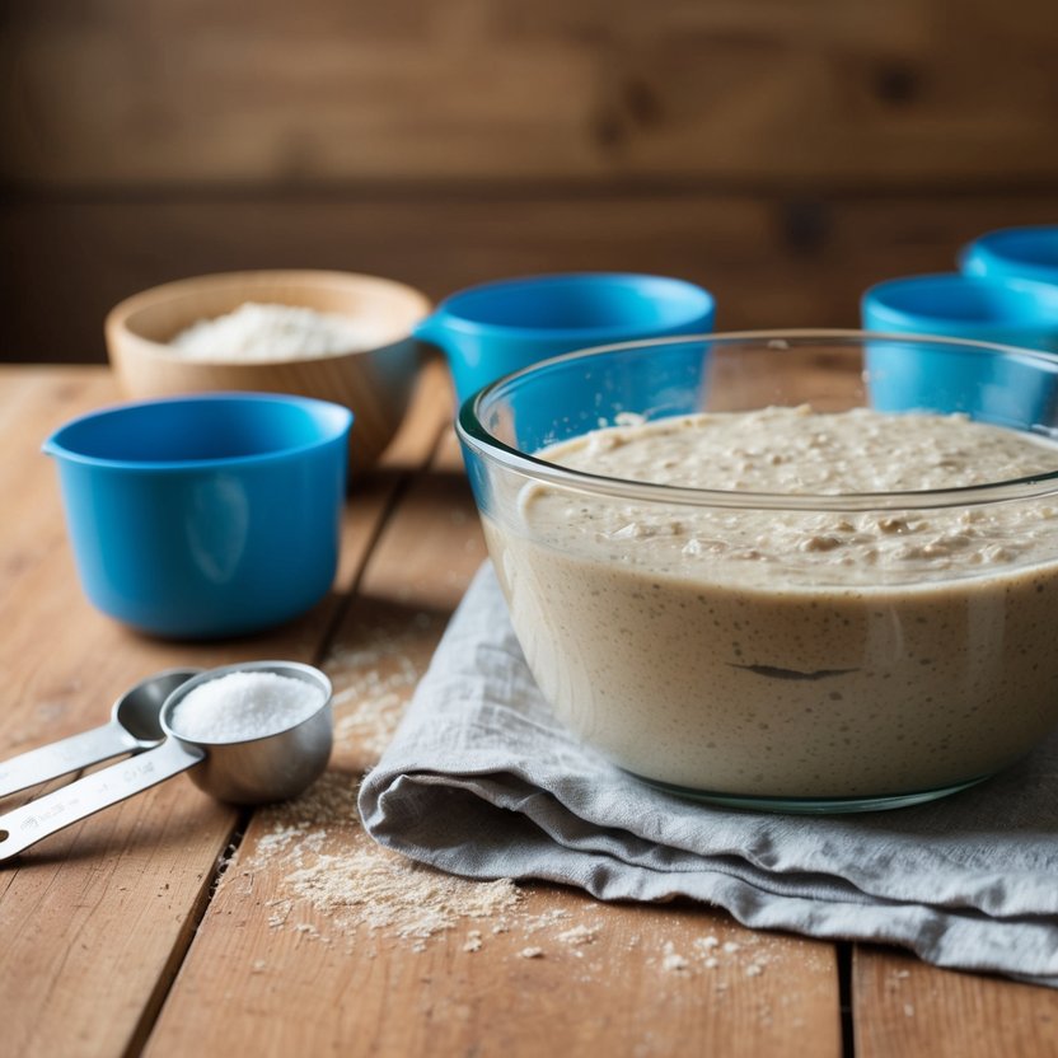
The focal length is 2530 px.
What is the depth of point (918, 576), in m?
0.70
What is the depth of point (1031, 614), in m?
0.72
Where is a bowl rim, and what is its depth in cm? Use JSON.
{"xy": [832, 501], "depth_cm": 67.9}
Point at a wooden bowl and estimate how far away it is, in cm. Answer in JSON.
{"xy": [304, 378], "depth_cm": 100.4}
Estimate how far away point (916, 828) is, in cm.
72.9
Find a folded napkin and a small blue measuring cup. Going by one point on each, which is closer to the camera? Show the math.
Folded napkin: pixel (961, 867), depth ≈ 70.5 cm
Small blue measuring cup: pixel (204, 508), depth ≈ 86.1 cm
Depths: 70.5 < 86.1
Answer: folded napkin
